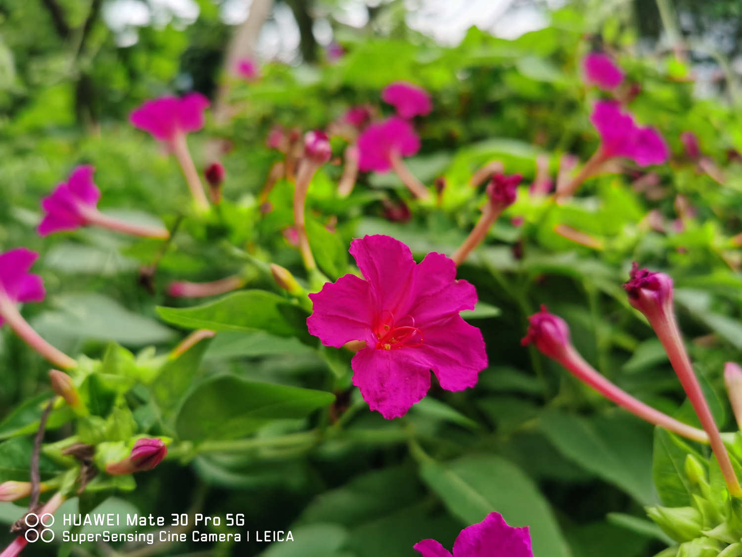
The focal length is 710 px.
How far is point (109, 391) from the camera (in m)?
0.137
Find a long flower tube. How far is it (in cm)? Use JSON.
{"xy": [574, 362], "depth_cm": 13.4}
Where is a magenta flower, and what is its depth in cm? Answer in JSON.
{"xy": [400, 325], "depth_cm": 12.6}
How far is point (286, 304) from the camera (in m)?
0.133
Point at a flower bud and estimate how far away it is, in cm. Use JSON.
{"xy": [140, 457], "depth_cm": 12.2}
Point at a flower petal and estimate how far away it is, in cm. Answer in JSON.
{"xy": [391, 379], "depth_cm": 11.7}
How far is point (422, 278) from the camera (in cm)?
12.2
